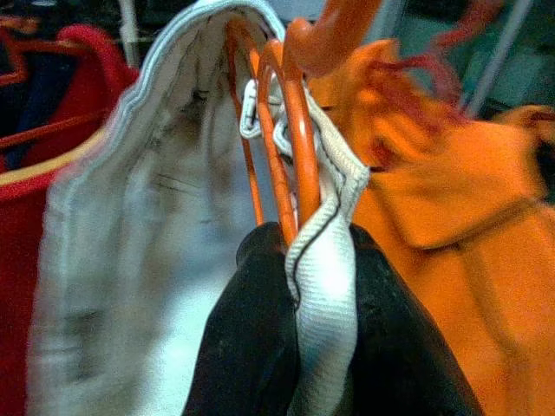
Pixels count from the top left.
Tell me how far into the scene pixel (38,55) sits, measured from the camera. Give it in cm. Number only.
28.2

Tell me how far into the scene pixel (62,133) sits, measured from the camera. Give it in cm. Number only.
31.7

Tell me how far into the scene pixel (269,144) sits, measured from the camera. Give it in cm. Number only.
9.9

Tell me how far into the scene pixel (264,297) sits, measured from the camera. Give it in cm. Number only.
6.3

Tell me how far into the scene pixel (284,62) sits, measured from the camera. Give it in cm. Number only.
7.2

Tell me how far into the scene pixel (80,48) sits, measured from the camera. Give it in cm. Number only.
30.0

